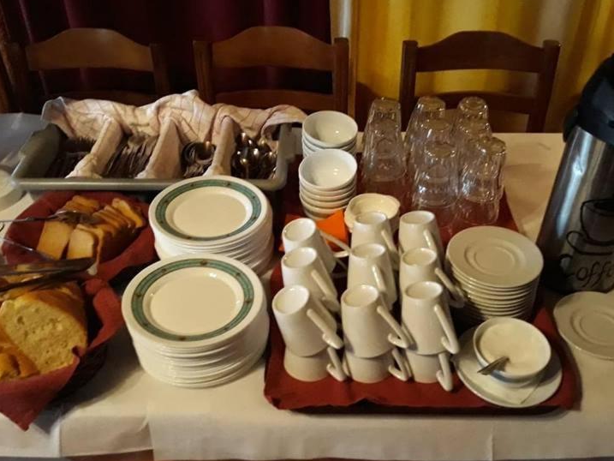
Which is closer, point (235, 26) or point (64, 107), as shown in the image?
point (64, 107)

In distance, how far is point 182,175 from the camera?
1159mm

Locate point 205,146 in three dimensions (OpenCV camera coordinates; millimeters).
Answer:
(-181, -150, 1193)

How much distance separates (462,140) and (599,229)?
0.28 metres

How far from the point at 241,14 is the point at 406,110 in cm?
44

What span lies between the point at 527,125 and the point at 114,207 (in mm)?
883

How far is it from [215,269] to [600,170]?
496mm

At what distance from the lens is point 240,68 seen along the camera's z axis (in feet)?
5.12

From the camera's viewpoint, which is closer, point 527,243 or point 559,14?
point 527,243

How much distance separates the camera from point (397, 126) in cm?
106

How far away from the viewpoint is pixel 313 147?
105 cm

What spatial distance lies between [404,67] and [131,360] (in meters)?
0.81

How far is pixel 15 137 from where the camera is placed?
1.27 metres

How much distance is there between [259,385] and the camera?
0.79m

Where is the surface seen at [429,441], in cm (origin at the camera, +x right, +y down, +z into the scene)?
(14, 25, 77)

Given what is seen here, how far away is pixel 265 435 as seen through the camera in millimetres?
771

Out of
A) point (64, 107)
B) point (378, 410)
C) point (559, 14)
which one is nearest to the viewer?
point (378, 410)

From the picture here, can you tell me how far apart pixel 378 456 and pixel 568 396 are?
23 cm

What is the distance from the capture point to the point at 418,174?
1.01m

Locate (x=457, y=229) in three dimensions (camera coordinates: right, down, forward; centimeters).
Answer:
(23, 0, 99)

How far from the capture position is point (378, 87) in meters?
1.62

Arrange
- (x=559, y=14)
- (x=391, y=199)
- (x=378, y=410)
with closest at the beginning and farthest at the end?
1. (x=378, y=410)
2. (x=391, y=199)
3. (x=559, y=14)

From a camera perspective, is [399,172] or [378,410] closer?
[378,410]
